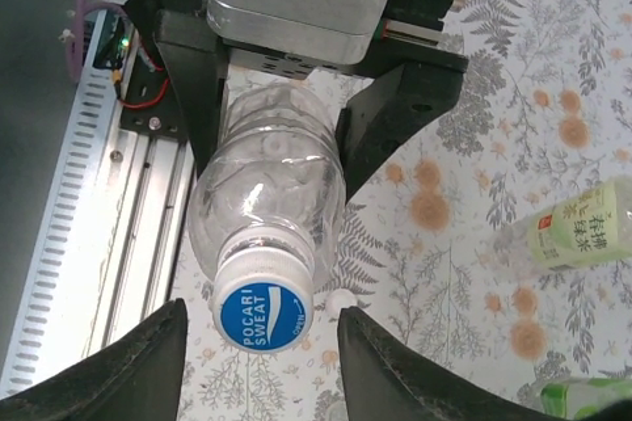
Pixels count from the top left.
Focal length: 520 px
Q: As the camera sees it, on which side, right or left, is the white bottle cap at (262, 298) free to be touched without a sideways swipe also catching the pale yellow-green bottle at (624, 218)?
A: left
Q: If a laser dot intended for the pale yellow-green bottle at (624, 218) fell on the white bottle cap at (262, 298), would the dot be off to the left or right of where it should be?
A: left
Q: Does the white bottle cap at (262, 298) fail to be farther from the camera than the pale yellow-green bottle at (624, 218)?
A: yes
